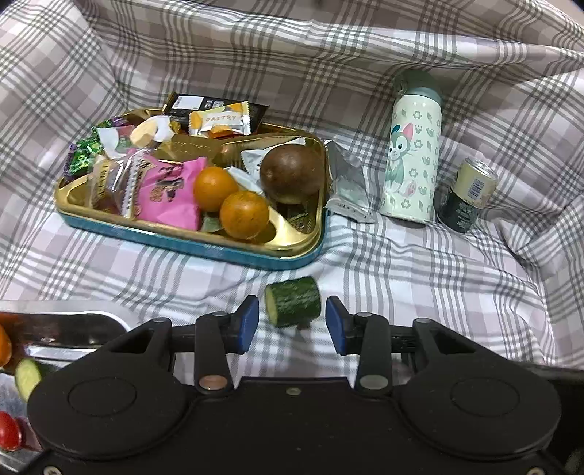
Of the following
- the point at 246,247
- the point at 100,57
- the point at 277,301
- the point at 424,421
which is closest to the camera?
the point at 424,421

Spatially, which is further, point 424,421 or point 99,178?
point 99,178

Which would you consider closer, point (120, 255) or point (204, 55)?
point (120, 255)

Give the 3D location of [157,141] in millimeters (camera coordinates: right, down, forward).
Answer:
(-151, -106, 258)

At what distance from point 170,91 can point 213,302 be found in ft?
1.021

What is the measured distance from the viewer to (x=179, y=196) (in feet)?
0.742

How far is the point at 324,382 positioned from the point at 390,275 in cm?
21.4

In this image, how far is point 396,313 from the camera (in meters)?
0.229

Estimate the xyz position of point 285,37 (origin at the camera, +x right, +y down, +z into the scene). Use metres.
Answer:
(-0.010, -0.212, 0.233)

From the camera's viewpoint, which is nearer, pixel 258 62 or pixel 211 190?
pixel 211 190

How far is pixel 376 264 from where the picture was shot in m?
0.259

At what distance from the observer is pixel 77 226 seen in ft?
0.718

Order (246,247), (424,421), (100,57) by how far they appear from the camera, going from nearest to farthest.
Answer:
(424,421)
(246,247)
(100,57)

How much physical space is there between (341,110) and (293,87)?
0.073 m

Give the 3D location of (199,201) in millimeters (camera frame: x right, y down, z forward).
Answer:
(-78, -30, 211)

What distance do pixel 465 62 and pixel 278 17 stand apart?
0.222m

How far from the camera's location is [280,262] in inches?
8.78

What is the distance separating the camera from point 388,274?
0.257 metres

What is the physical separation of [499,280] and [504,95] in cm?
23.6

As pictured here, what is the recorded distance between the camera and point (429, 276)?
0.260m

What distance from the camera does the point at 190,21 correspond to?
0.217 meters

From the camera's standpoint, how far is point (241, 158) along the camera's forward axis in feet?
0.981

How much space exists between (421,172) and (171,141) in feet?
0.921
